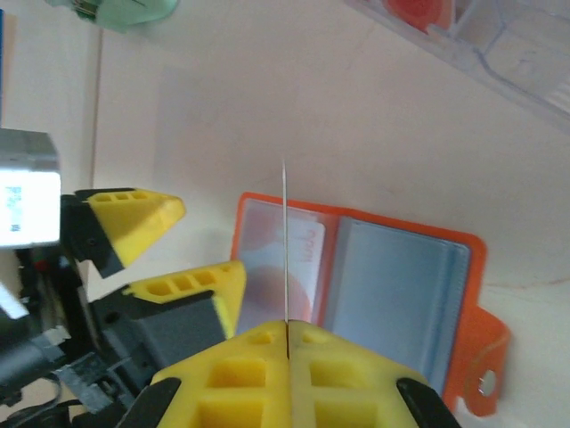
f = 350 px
The image puts the card holder near (489, 342) at a depth of 14.4 cm.
The distance from the camera to the surface at (162, 27) is 40.3 cm.
Of the two, the surface at (460, 346) and the surface at (271, 333), the one nearest the camera is the surface at (271, 333).
The range from the camera to the surface at (94, 389) is 16.4 cm.
A string stretched from the surface at (162, 27) to the card holder near (489, 342) would measure 43.7 cm.
The camera depth at the surface at (397, 92) is 18.1 cm.
